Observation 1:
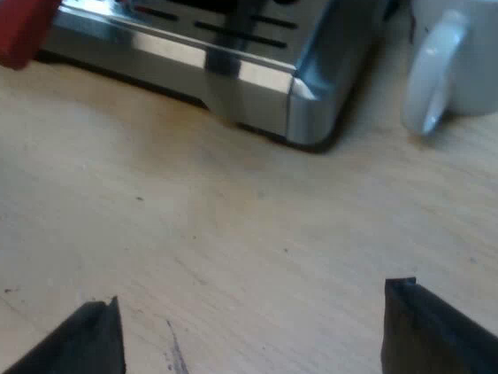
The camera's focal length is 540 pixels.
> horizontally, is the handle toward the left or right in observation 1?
right
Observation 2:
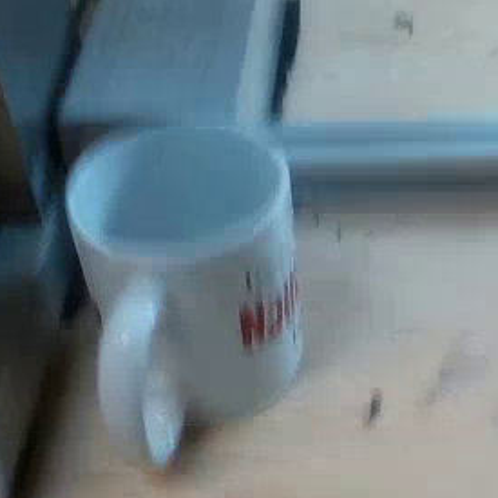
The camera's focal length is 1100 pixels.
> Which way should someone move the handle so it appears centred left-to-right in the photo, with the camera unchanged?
right
